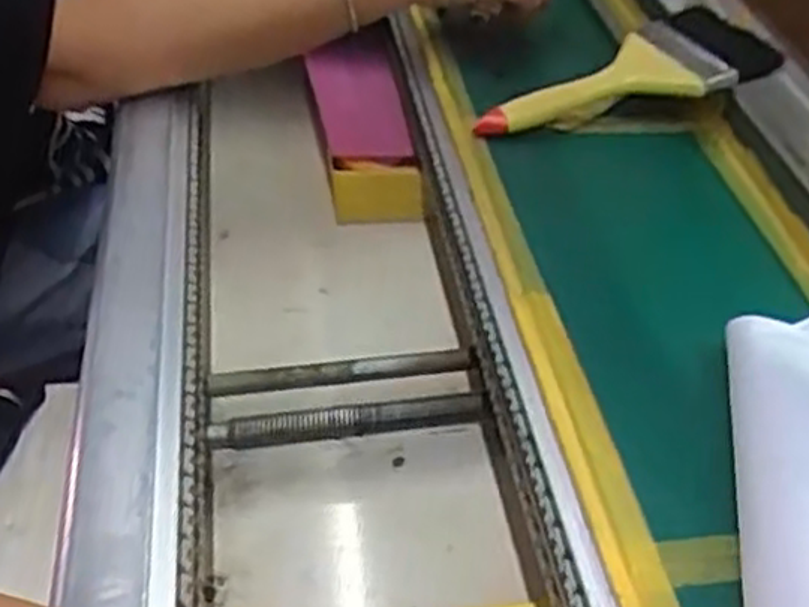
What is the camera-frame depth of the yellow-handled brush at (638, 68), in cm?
73.0
